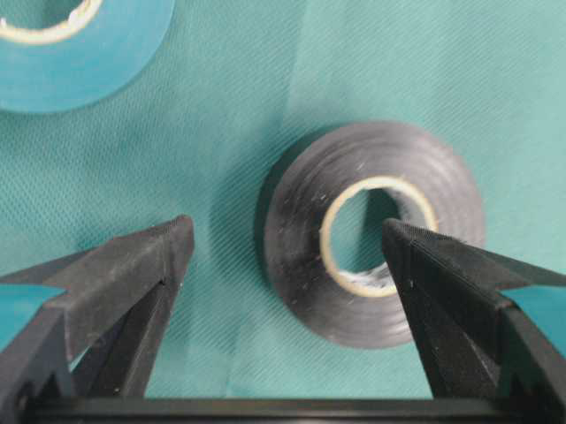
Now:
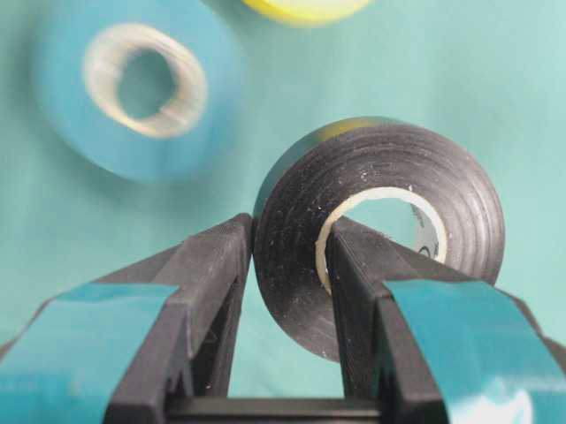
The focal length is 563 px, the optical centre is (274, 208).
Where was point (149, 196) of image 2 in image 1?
[46, 127]
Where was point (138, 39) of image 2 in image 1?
out of view
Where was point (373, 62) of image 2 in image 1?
out of view
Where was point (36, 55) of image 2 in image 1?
out of view
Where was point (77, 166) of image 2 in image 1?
out of view
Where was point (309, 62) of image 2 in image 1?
out of view
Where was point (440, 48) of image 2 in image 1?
out of view
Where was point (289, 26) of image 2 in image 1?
out of view
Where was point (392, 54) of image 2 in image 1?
out of view
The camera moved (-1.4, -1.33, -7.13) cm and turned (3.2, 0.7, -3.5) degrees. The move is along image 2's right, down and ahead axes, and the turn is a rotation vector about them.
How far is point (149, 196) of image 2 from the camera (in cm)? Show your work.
Match in image 1: (46, 127)
Lens distortion: small
Without the rotation = (46, 127) rotated by (-3.2, -0.7, 3.5) degrees = (44, 145)
Disparity in x = 44 - 149 = -105 px
Pixels from centre = 44 - 274 = -230 px
Depth = (focal length × move right - pixels from centre × move ahead) / disparity = (563 × (-1.4) - (-230) × (-7.13)) / (-105) = (-788.2 - 1639.9) / (-105) = -2428.1 / (-105) = 23.1 cm
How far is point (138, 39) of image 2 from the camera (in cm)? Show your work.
Match in image 1: out of view, so can't triangulate
Depth ≈ 21.8 cm
